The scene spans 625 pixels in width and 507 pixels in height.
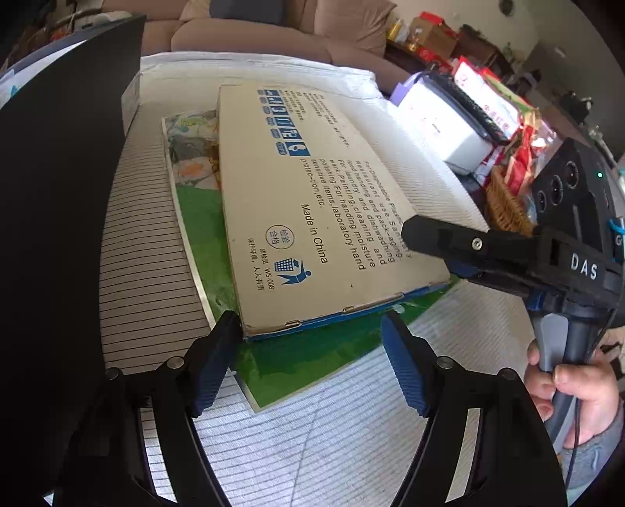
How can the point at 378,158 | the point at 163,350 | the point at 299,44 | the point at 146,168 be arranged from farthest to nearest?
the point at 299,44, the point at 378,158, the point at 146,168, the point at 163,350

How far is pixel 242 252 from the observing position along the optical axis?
12.0cm

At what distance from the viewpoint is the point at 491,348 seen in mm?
185

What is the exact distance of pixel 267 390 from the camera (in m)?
0.112

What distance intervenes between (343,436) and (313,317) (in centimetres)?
7.8

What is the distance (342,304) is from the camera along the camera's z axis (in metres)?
0.120

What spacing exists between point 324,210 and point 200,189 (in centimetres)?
9.4

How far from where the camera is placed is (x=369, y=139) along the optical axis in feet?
0.983

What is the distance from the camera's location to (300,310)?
0.113m

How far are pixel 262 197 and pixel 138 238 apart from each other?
0.286 ft

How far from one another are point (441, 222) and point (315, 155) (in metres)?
0.106

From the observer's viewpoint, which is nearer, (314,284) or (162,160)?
(314,284)

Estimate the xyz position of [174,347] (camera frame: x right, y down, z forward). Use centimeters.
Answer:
(-7.2, 5.1, 10.6)

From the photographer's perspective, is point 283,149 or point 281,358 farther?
point 283,149

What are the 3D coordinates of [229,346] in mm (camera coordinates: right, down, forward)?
(-35, 42, 97)

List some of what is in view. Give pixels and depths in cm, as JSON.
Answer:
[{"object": "glove box", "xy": [312, 203], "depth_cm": 14.8}]

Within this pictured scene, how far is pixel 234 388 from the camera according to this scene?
0.107m

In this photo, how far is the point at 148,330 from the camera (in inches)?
4.15
